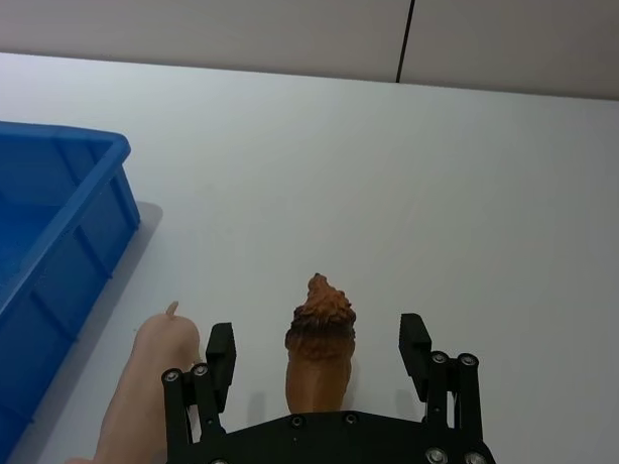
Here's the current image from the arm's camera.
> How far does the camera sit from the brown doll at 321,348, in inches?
6.8in.
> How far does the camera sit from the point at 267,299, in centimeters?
27.0cm.
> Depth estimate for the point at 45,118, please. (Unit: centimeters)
40.5cm.
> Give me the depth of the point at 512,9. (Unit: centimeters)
40.8cm.
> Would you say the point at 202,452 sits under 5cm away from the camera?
No.
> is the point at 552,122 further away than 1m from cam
No.
